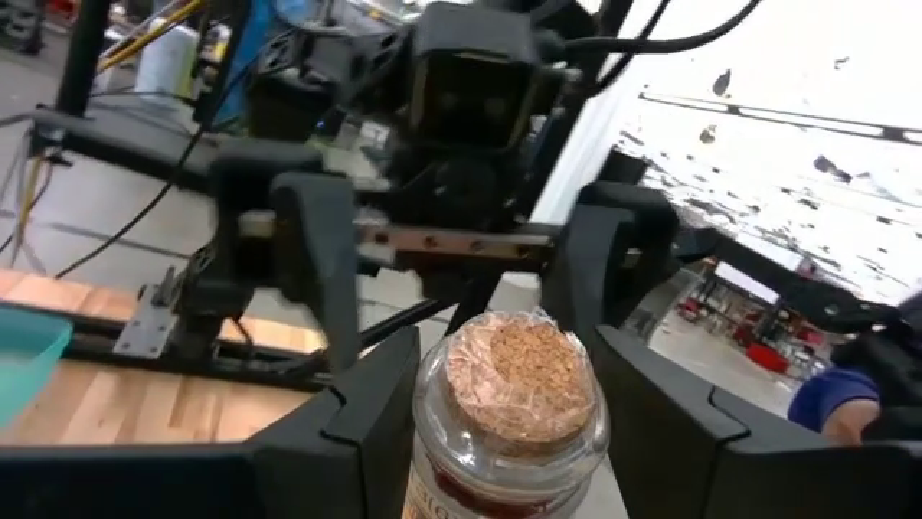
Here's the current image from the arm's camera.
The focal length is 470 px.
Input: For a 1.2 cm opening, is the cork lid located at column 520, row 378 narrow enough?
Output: No.
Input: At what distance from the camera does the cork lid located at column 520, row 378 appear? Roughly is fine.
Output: ~8 cm.
